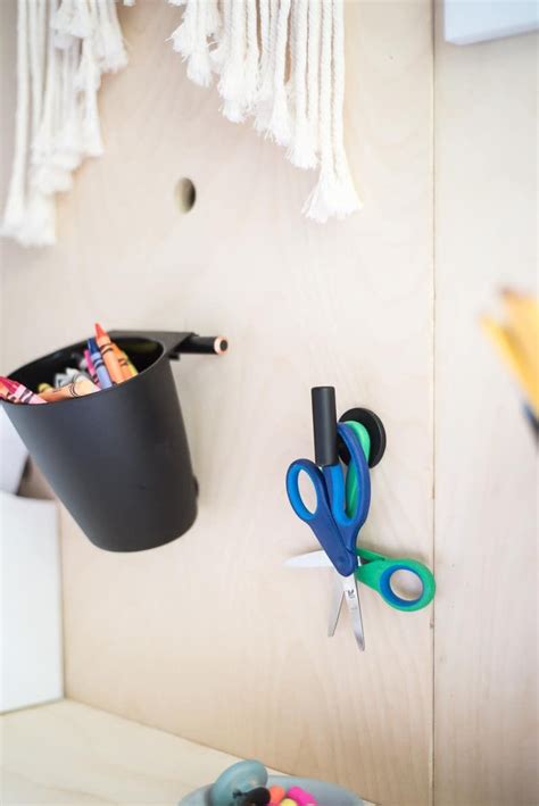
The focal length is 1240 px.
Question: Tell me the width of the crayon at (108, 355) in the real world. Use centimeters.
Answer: 0.7 centimeters

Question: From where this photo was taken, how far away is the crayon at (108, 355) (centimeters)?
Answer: 75.8 centimeters

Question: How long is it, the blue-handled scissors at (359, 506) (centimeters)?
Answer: 12.6 centimeters

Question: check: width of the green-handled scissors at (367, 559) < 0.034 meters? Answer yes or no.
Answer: no

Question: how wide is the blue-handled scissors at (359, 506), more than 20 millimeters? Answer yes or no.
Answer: yes

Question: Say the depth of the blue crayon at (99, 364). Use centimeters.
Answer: 75.9 centimeters

